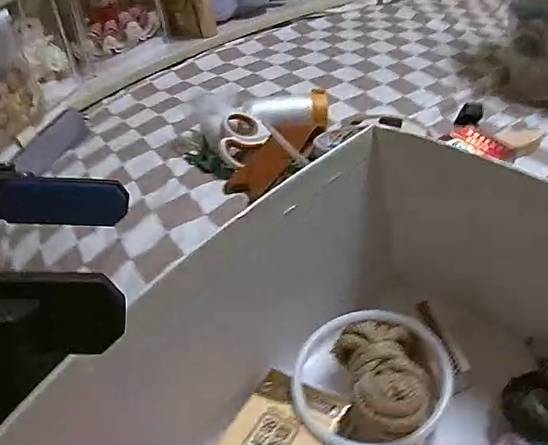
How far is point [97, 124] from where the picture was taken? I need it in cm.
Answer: 63.7 cm
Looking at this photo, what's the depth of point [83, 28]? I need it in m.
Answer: 0.748 m
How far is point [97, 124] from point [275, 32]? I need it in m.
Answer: 0.357 m
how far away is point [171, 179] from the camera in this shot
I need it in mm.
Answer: 475 mm
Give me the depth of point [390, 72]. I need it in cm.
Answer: 64.8 cm
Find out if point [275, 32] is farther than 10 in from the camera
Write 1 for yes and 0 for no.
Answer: 1
